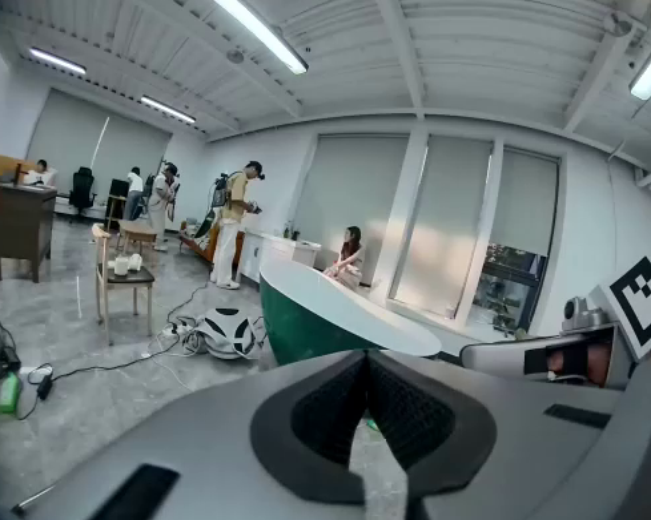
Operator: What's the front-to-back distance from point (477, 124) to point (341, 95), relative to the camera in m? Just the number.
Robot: 0.70
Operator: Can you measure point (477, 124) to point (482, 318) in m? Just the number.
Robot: 2.34
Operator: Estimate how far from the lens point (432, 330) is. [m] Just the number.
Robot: 1.87
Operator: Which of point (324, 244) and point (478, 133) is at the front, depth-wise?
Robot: point (478, 133)
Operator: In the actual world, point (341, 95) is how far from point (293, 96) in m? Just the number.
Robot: 0.81
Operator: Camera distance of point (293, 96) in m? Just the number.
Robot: 2.65
